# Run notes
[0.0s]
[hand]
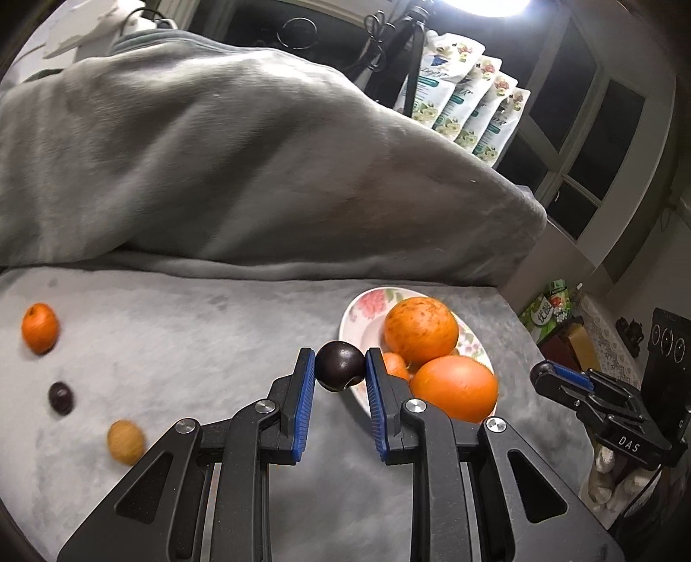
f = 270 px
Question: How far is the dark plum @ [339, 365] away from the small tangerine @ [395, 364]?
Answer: Measured point to point, the dark plum @ [339, 365] and the small tangerine @ [395, 364] are 10.1 centimeters apart.

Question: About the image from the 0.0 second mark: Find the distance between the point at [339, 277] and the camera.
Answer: Seen from the camera, the point at [339, 277] lies at a depth of 32.0 centimeters.

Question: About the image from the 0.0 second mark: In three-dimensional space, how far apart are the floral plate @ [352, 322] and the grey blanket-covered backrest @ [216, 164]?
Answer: Taking depth into account, the floral plate @ [352, 322] and the grey blanket-covered backrest @ [216, 164] are 17.6 centimeters apart.

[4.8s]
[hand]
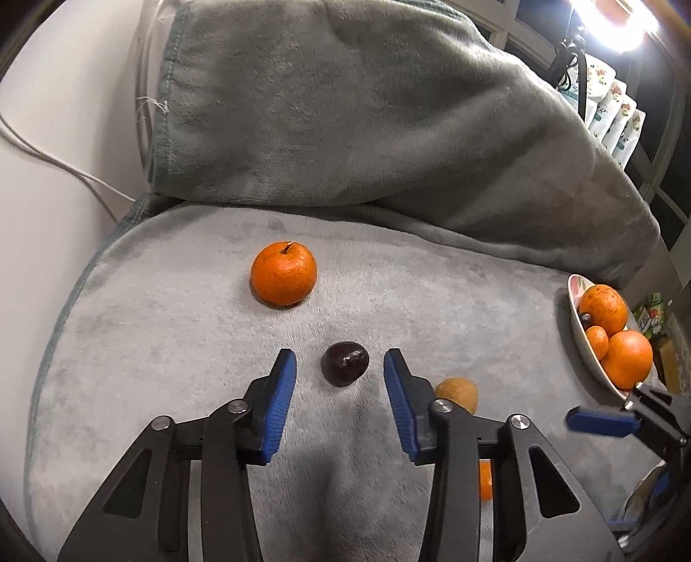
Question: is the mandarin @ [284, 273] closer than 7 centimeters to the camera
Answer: No.

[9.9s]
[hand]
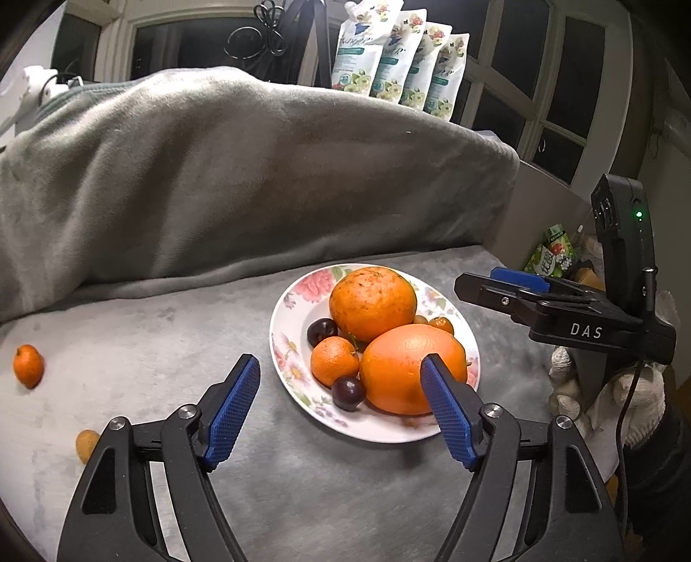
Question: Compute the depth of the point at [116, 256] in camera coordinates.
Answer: Seen from the camera, the point at [116, 256] lies at a depth of 19.5 centimeters.

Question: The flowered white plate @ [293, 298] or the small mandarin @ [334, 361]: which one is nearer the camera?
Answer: Of the flowered white plate @ [293, 298] and the small mandarin @ [334, 361], the shallower in depth is the small mandarin.

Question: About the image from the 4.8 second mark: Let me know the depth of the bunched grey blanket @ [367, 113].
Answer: The bunched grey blanket @ [367, 113] is at a depth of 16.6 centimeters.

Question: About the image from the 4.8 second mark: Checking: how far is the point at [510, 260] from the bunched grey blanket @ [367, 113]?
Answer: The point at [510, 260] and the bunched grey blanket @ [367, 113] are 22.8 centimeters apart.

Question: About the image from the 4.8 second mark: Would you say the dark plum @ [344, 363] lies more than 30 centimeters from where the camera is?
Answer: No.

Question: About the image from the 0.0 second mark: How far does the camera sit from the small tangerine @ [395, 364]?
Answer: Measured from the camera, the small tangerine @ [395, 364] is 20.3 centimeters away.

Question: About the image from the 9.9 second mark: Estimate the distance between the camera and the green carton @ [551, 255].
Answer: The green carton @ [551, 255] is at a depth of 57.7 centimeters.

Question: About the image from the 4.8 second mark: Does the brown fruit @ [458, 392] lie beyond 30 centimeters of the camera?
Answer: No.

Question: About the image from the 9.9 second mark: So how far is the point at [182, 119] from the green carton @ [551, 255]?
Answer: Measured point to point, the point at [182, 119] and the green carton @ [551, 255] are 84.2 centimeters apart.

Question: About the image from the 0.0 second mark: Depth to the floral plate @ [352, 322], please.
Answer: Measured from the camera, the floral plate @ [352, 322] is 23.3 centimeters away.

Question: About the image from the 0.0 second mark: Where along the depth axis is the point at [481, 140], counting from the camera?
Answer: The image puts the point at [481, 140] at a depth of 44.7 centimeters.

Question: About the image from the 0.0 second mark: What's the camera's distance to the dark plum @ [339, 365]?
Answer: Relative to the camera, the dark plum @ [339, 365] sits at a depth of 11.5 centimeters.

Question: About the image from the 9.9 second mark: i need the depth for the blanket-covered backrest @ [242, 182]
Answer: The camera depth at the blanket-covered backrest @ [242, 182] is 20.8 centimeters.

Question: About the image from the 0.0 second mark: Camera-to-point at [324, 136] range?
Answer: Seen from the camera, the point at [324, 136] lies at a depth of 19.5 centimeters.

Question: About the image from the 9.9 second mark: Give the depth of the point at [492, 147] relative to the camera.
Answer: Seen from the camera, the point at [492, 147] lies at a depth of 31.1 centimeters.

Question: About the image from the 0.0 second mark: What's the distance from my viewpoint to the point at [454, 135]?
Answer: The camera sees the point at [454, 135] at a depth of 40.9 centimeters.

